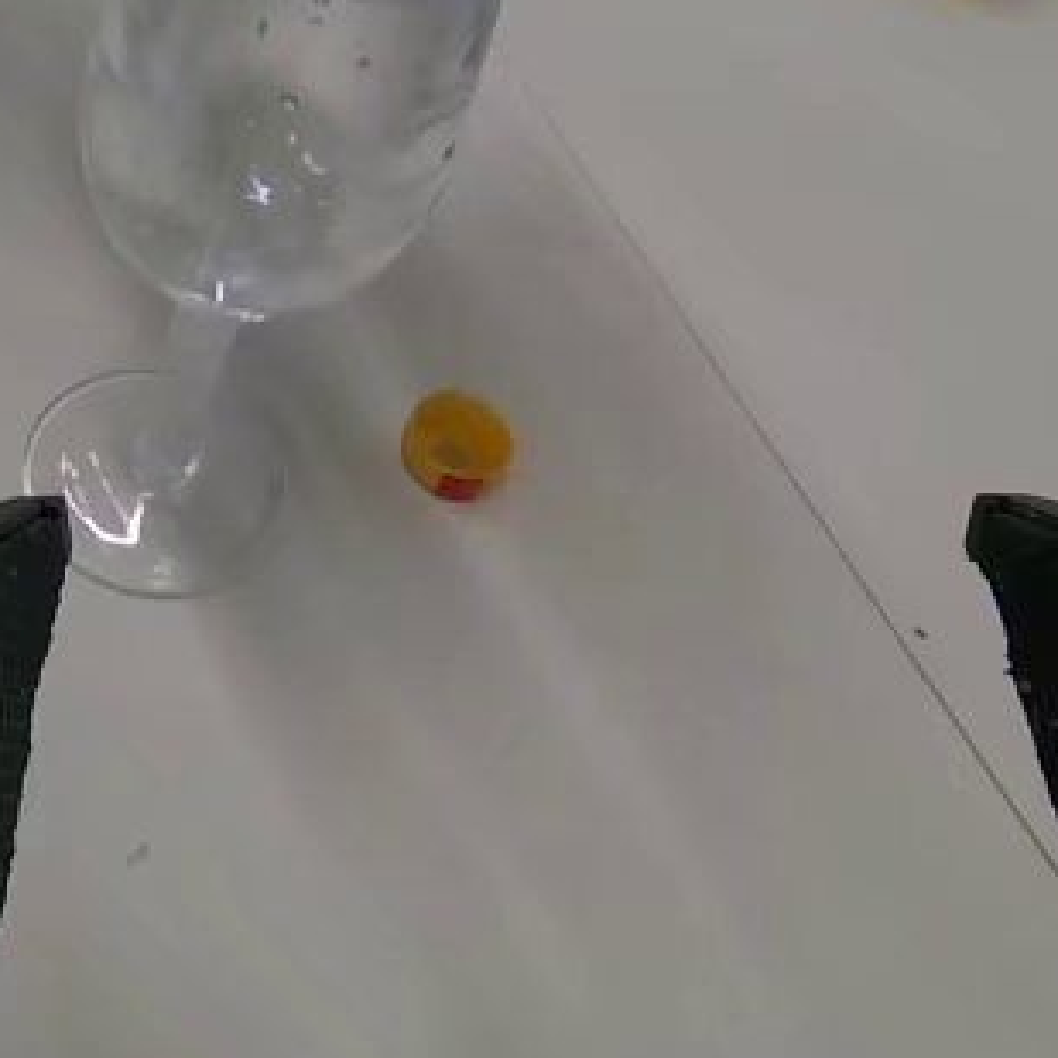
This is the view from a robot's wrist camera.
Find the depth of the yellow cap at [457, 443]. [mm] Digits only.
370
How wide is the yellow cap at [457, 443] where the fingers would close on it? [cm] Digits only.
3
